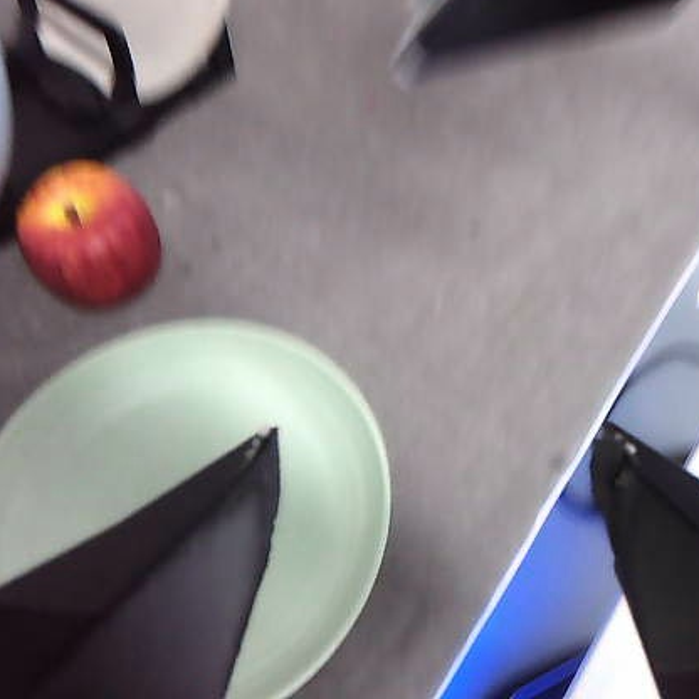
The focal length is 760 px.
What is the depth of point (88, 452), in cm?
40.6
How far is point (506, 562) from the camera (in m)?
0.389
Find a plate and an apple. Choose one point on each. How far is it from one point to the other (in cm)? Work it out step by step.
Plate: at (141, 422), depth ≈ 41.5 cm
Apple: at (88, 234), depth ≈ 40.6 cm
Difference in the image plane ≈ 10.4 cm
Depth difference = 41.5 − 40.6 = 0.9 cm
Distance = √(difference in the image plane² + depth difference²) = √(10.4² + 0.9²) = 10.4 cm
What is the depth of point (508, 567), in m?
0.389
